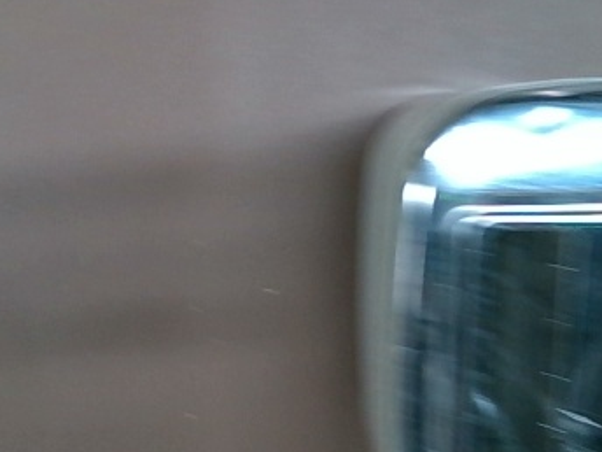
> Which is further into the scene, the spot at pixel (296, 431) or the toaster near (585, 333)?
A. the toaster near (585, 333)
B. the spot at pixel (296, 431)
B. the spot at pixel (296, 431)
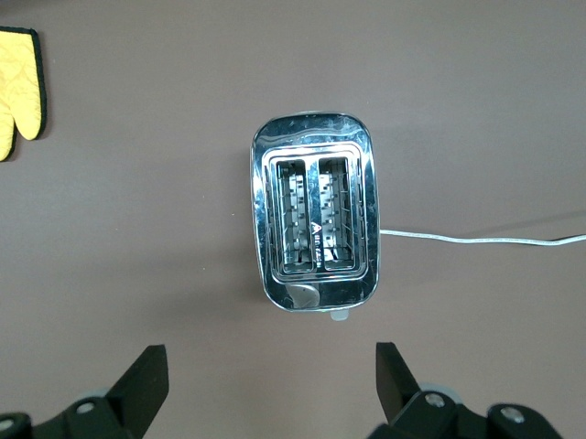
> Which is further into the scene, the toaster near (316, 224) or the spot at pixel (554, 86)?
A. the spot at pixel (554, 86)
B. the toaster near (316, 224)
A. the spot at pixel (554, 86)
